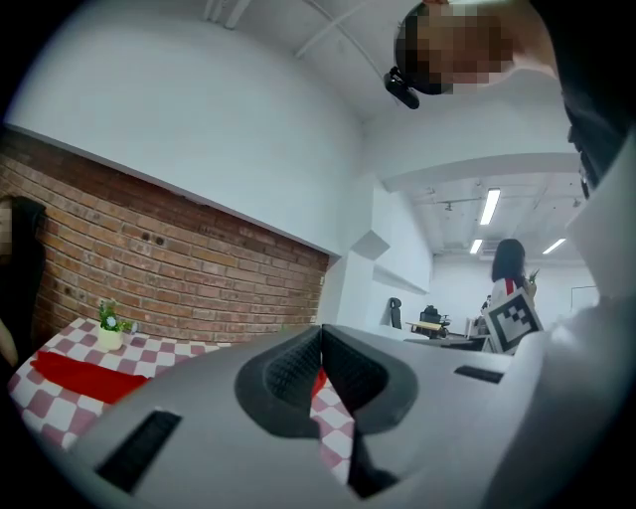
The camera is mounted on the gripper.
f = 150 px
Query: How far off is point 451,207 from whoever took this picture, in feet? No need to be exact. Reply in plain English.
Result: Point 451,207 sits about 7 feet away.
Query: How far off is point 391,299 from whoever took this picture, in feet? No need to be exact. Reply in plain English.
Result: Point 391,299 sits about 7 feet away.
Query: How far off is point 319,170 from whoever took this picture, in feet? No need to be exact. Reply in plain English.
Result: Point 319,170 sits about 3 feet away.
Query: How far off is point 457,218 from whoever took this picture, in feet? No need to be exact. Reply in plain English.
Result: Point 457,218 sits about 9 feet away.
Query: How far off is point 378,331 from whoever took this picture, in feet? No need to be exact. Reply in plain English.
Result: Point 378,331 sits about 5 feet away.
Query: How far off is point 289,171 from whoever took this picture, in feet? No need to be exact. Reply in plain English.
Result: Point 289,171 sits about 3 feet away.
